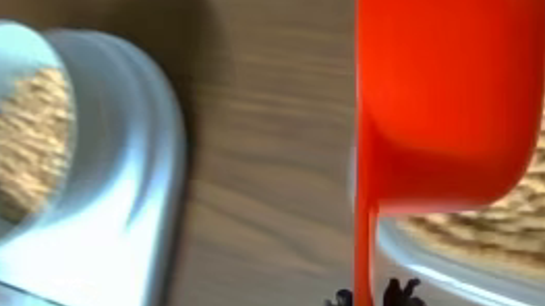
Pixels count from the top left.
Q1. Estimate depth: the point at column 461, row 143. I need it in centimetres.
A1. approx. 8.5 centimetres

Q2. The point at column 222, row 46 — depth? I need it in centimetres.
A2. approx. 40.2 centimetres

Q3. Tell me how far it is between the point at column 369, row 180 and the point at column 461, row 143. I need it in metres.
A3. approx. 0.013 metres

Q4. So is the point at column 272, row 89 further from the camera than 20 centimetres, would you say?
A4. yes

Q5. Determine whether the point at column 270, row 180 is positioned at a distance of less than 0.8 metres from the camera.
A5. yes

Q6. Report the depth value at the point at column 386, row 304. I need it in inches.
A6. approx. 3.6 inches

